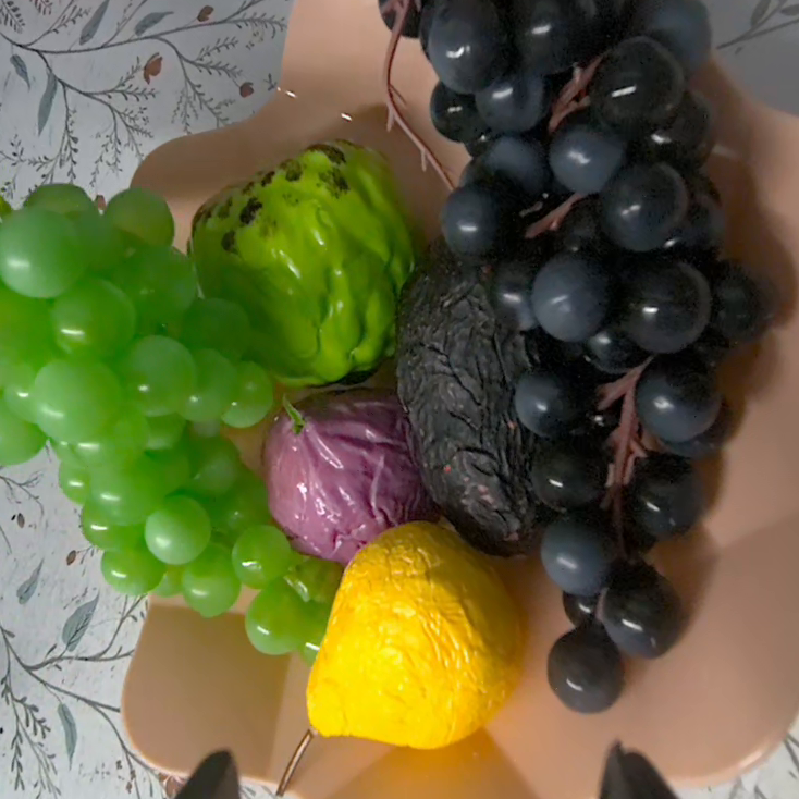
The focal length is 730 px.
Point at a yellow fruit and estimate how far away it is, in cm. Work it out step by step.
Pixel: (416, 672)
Edge pixels: (329, 622), (523, 649)
Size in pixels = sqrt((523 - 329)^2 + (649 - 622)^2) = 196 px
True size ≈ 5.0 cm
Depth = focal length * true size / size in pixels = 730 * 5.0 / 196 = 18.6 cm
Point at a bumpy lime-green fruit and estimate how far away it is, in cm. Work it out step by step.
Pixel: (307, 245)
Edge pixels: (244, 308), (410, 223)
Size in pixels = sqrt((410 - 244)^2 + (308 - 223)^2) = 186 px
True size ≈ 5.4 cm
Depth = focal length * true size / size in pixels = 730 * 5.4 / 186 = 21.2 cm
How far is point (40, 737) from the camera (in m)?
0.342
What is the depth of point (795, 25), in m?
0.223
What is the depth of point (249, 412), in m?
0.210
